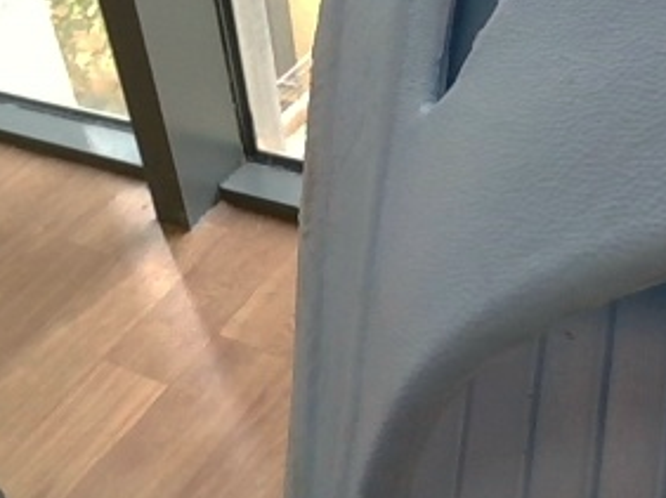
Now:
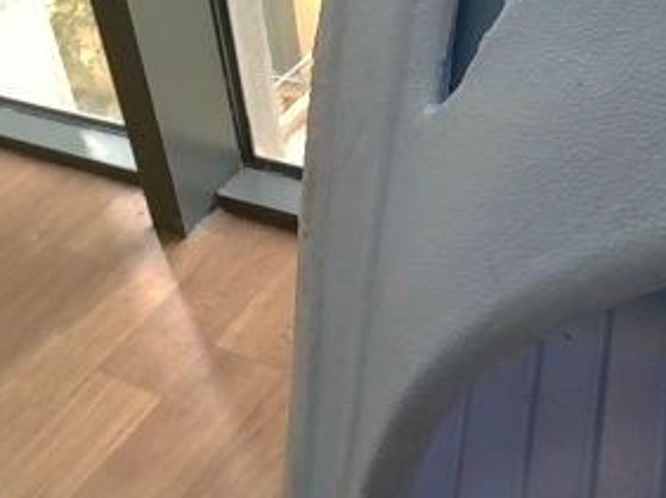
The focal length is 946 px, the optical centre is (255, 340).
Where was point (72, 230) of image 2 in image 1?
[76, 223]
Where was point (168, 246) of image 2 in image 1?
[172, 239]
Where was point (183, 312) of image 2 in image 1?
[187, 303]
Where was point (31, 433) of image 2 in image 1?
[39, 420]
